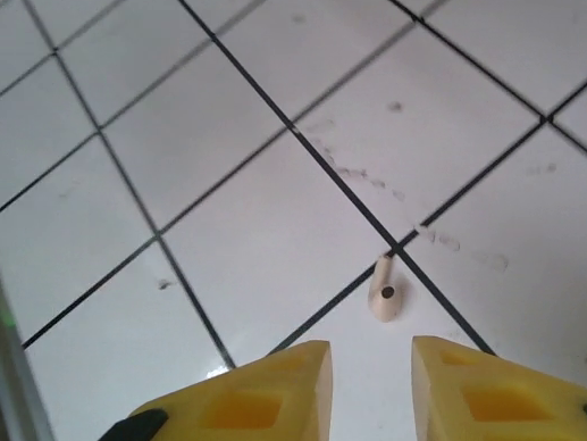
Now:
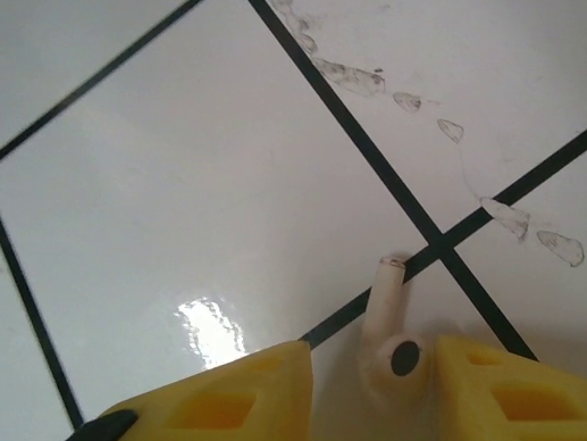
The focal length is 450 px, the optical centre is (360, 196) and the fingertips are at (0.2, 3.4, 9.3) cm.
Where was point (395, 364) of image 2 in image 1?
[383, 293]
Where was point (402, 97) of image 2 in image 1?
[376, 182]
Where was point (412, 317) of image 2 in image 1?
[388, 279]
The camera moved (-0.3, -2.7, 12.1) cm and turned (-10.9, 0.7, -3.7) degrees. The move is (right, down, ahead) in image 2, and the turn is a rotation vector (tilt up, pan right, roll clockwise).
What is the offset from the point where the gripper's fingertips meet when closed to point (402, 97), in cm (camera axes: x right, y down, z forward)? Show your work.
Match in image 1: (376, 182)
Lens distortion: small
With the camera's turn undone = (376, 182) rotated by (10.9, -0.7, 3.7) degrees = (375, 96)
Shift in x = 375 - 402 = -27 px
Pixels from centre = 375 - 360 = 15 px
Depth = (focal length * move right - pixels from centre * move ahead) / shift = (450 * (-0.3) - 15 * 12.1) / (-27) = (-135 - 181.5) / (-27) = -316.5 / (-27) = 11.7 cm
Right of the camera = (x - centre x) * depth / focal length = (402 - 360) * 11.7 / 450 = 1.1 cm
Down from the camera = (y - centre y) * depth / focal length = (97 - 196) * 11.7 / 450 = -2.6 cm
Offset = (right, down, depth) - fingertips = (1.1, -2.6, 11.7) - (0.2, 3.4, 9.3) = (0.9, -6.0, 2.4) cm
If I closed now, would that point be between the fingertips? no
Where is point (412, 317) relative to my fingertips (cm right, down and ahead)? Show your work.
Match in image 1: (388, 279)
Lens distortion: small
With the camera's turn undone = (388, 279) rotated by (10.9, -0.7, 3.7) degrees = (379, 194)
Shift in y = 194 - 317 = -123 px
Pixels from centre = 194 - 196 = -2 px
Depth = (focal length * move down - pixels from centre * move ahead) / shift = (450 * (-2.7) - (-2) * 12.1) / (-123) = (-1215 - (-24.2)) / (-123) = -1190.8 / (-123) = 9.7 cm
Right of the camera = (x - centre x) * depth / focal length = (412 - 360) * 9.7 / 450 = 1.1 cm
Down from the camera = (y - centre y) * depth / focal length = (317 - 196) * 9.7 / 450 = 2.6 cm
Offset = (right, down, depth) - fingertips = (1.1, 2.6, 9.7) - (0.2, 3.4, 9.3) = (0.9, -0.8, 0.4) cm
If I closed now, would that point be between the fingertips? maybe
